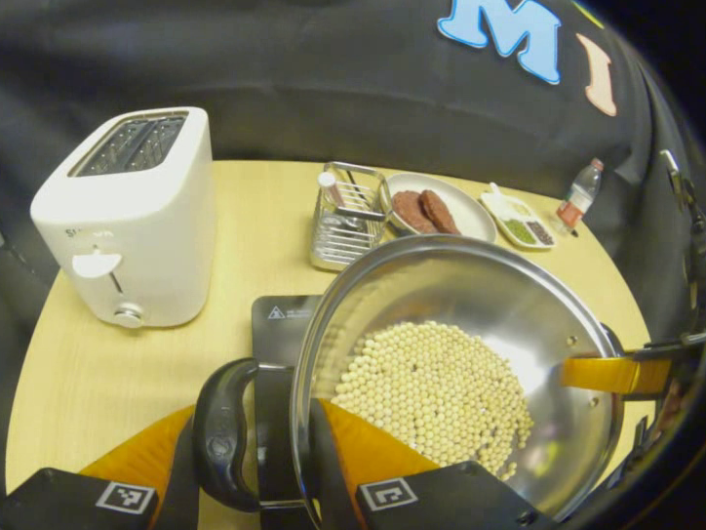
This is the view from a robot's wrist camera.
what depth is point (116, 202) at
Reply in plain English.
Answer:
15 centimeters.
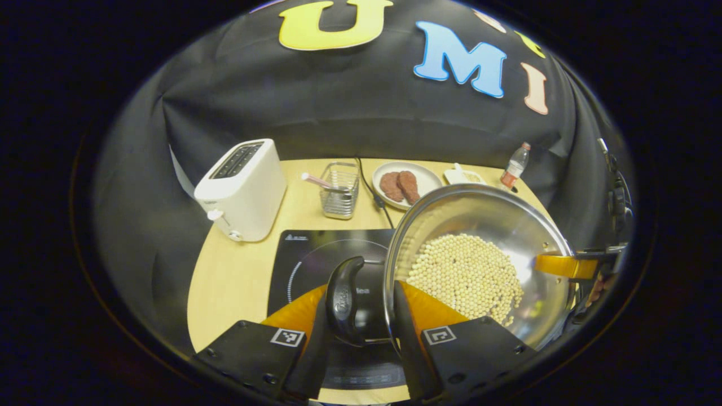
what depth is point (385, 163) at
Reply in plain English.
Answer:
53 centimeters.
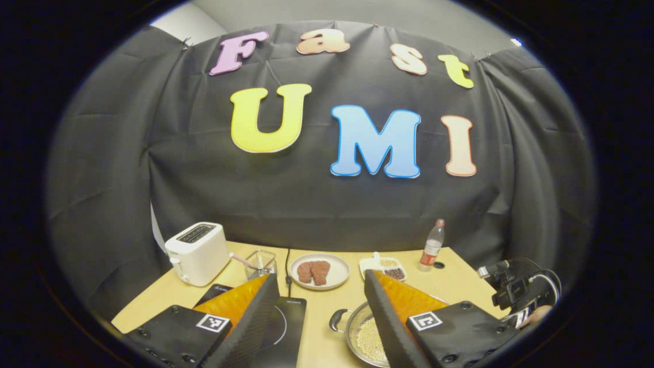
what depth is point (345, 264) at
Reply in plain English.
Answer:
60 centimeters.
